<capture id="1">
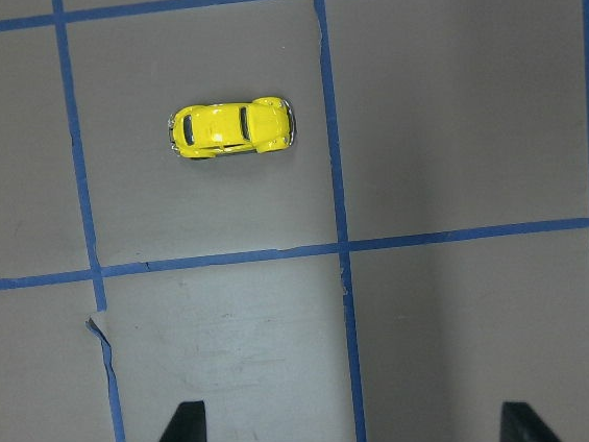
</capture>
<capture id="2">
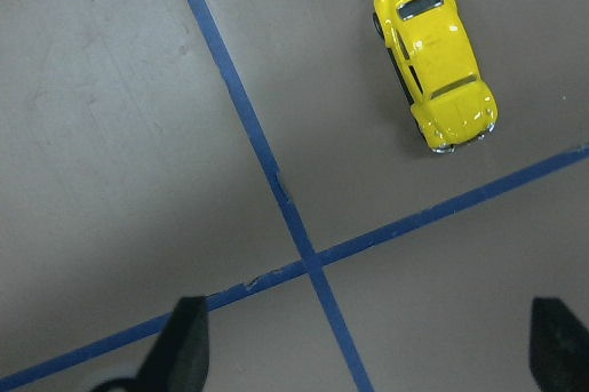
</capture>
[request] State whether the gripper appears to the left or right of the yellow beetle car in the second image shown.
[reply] left
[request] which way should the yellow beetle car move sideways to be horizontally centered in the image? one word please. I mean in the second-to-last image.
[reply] right
